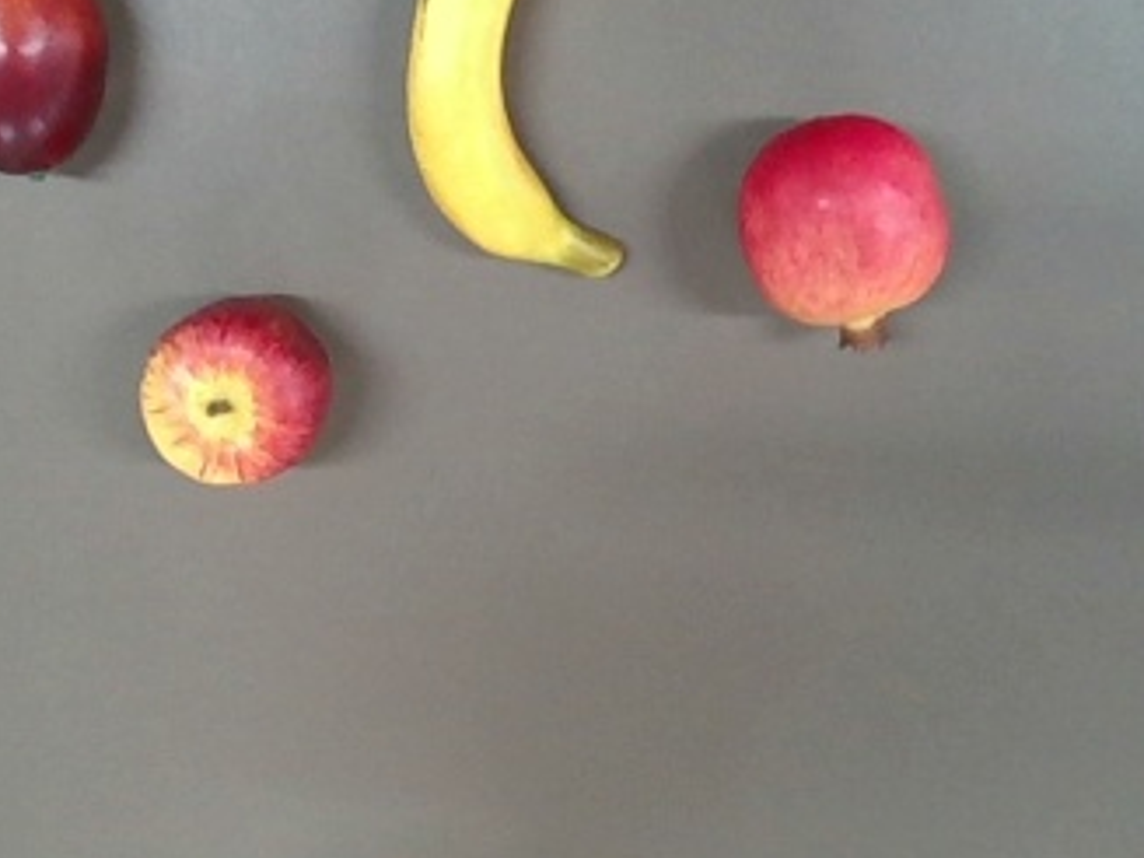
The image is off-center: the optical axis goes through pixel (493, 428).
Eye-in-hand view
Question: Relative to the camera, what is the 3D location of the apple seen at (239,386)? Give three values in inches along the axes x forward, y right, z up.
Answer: [19.6, -3.7, 0.6]

